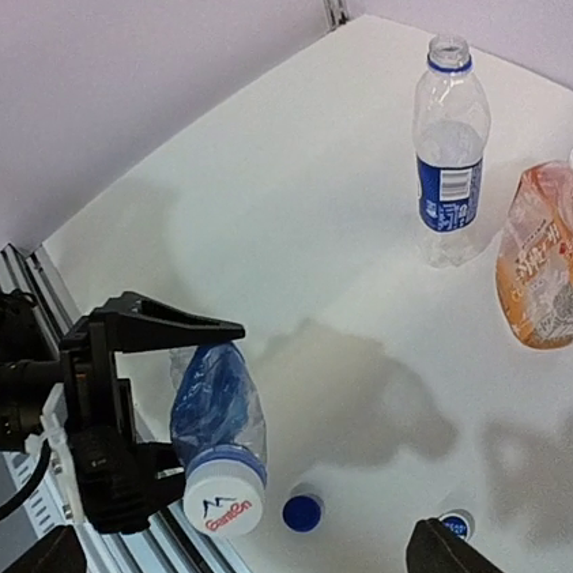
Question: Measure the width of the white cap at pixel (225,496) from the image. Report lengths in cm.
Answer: 2.9 cm

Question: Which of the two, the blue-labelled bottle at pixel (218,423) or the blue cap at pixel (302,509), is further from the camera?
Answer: the blue cap

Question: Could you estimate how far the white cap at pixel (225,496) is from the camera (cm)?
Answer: 16.3 cm

